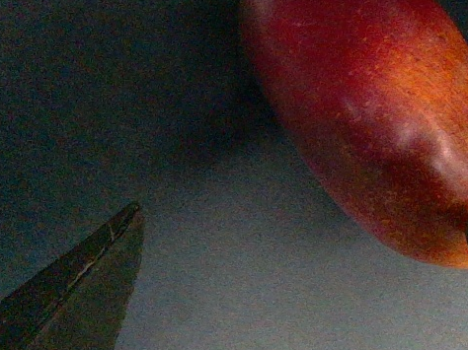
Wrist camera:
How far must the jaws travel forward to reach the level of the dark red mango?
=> 1.4 centimetres
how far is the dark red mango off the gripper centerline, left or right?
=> right by 1.9 centimetres
